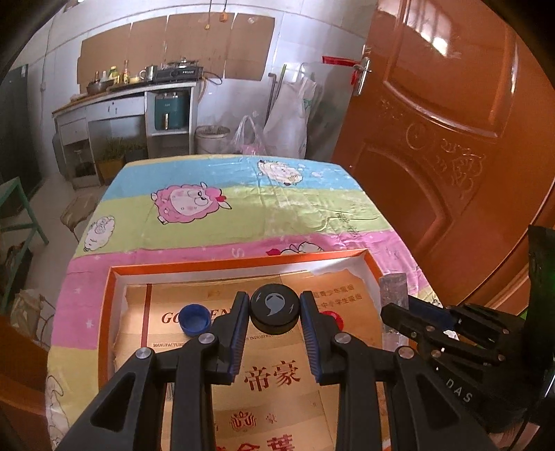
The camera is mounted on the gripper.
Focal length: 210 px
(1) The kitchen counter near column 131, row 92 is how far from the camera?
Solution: 85.2 centimeters.
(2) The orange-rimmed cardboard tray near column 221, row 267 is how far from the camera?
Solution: 21.1 centimeters.
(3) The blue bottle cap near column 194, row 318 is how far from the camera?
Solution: 17.7 centimeters.
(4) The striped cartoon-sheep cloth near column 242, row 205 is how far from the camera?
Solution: 32.5 centimeters.
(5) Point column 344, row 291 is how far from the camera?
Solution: 23.8 centimeters.
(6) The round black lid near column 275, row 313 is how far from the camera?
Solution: 11.5 centimeters.
